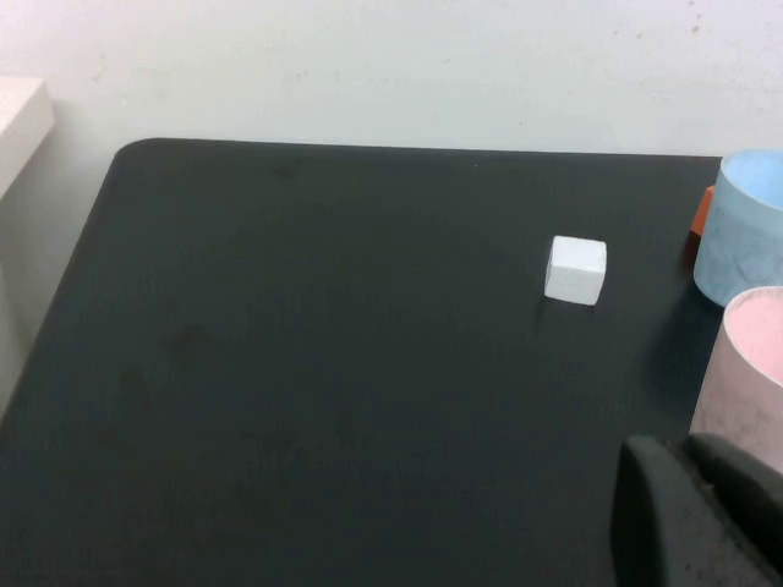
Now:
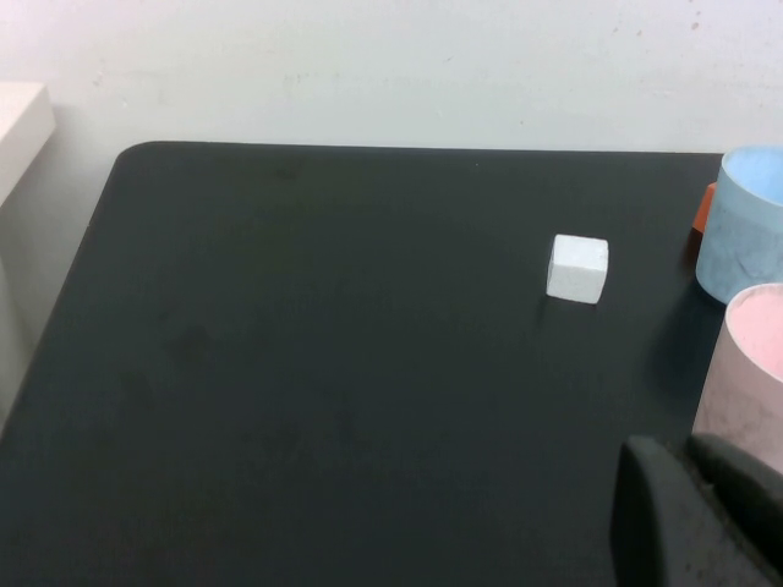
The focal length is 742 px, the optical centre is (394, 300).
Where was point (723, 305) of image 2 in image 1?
[721, 307]
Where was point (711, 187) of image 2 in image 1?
[709, 190]
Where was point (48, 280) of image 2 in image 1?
[45, 277]
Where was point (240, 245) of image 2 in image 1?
[238, 243]
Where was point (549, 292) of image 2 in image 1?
[548, 294]
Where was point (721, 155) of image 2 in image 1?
[720, 159]
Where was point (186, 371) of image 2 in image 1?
[183, 368]
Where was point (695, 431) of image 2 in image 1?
[693, 432]
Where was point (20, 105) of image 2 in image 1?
[19, 101]
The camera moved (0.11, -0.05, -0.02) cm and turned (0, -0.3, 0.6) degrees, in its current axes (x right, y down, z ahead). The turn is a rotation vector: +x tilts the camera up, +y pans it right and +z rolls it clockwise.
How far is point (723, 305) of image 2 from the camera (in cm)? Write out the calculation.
Match in image 1: (721, 307)
Lens distortion: small
Corrected for the turn = (721, 307) rotated by (0, 0.3, -0.6) degrees = (726, 304)
Shift in x = 726 − 723 = 3 px, too small to triangulate
Depth ≈ 49.4 cm
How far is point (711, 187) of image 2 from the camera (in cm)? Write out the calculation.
Match in image 1: (709, 190)
Lens distortion: small
Corrected for the turn = (709, 190) rotated by (0, 0.3, -0.6) degrees = (712, 186)
Shift in x = 712 − 711 = 1 px, too small to triangulate
Depth ≈ 54.1 cm
